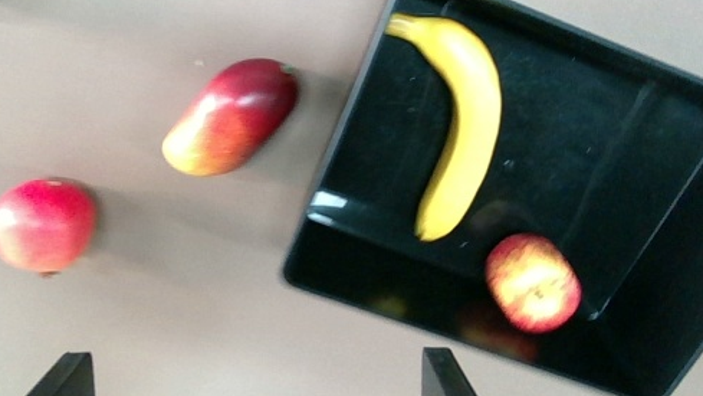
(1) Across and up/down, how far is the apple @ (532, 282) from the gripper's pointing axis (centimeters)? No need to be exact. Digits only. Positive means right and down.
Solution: 20, 7
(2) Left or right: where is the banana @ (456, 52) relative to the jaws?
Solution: right
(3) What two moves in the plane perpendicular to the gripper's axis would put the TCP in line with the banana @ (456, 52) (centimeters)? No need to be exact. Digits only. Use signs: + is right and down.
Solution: 13, -11
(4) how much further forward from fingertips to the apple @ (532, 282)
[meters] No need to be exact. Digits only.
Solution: 0.28
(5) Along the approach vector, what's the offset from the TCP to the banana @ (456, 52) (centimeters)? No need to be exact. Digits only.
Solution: 25
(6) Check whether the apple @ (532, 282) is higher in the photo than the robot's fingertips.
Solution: yes
